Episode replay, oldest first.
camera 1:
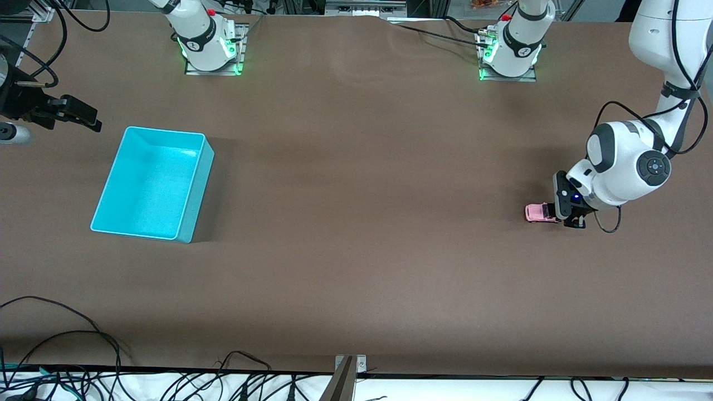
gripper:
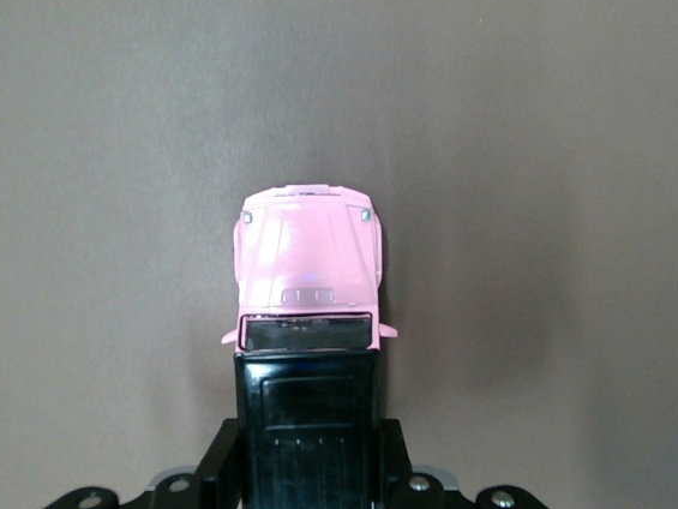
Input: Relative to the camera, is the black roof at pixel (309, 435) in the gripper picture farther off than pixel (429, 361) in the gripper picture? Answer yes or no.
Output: No.
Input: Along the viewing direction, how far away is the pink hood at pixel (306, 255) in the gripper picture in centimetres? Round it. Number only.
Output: 15
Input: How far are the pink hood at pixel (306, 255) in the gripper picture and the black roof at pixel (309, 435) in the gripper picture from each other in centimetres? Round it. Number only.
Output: 6
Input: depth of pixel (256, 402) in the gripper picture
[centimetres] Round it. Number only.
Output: 14
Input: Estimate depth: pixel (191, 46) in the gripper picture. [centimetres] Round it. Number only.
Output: 17
